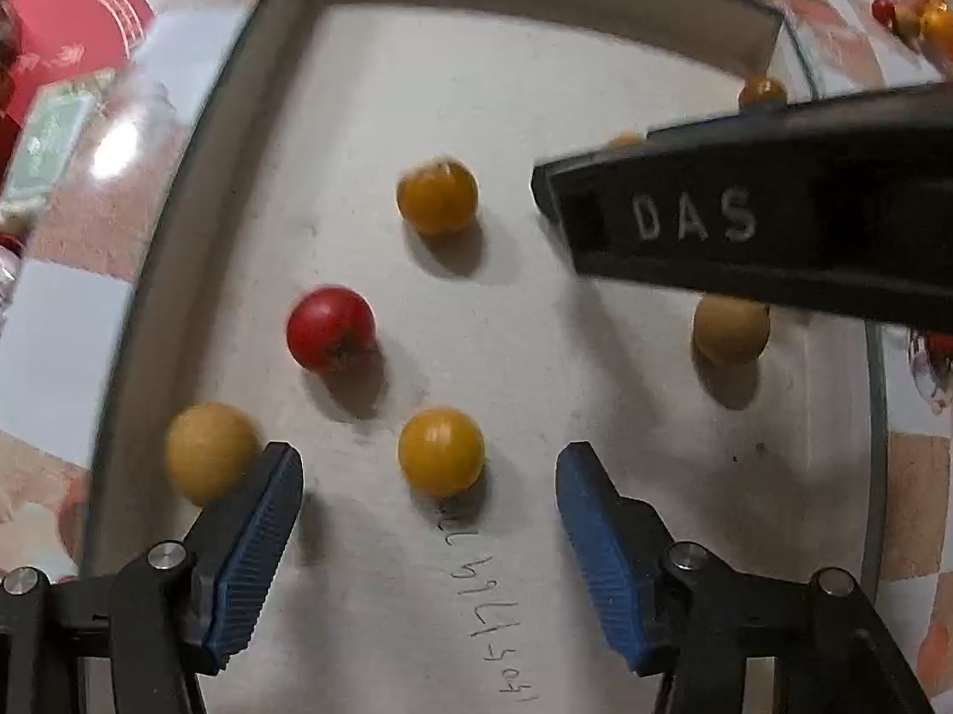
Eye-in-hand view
Plotting raw top-origin pixel (x, y) centers on a standard y-up chart, which point sits nearer the chart's top, the yellow tomato at (440, 451) or the red tomato at (330, 327)?
the yellow tomato

If you stood opposite the camera facing the lens, which side is the red tomato at (330, 327) on, right or left?
right

